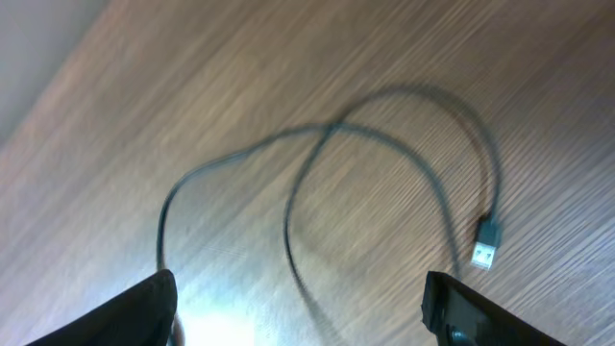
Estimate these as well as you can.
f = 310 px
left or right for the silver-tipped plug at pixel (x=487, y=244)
Right
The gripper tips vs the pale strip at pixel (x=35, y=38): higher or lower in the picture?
Lower
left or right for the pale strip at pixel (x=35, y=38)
Left
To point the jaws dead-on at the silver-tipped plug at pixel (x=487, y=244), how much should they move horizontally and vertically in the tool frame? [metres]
Right by 0.124 metres; down by 0.061 metres
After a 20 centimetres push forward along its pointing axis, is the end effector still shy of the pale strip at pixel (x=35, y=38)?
Yep
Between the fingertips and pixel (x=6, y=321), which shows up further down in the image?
Pixel (x=6, y=321)
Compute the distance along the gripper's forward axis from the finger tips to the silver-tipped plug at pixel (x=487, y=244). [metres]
Approx. 0.100 metres
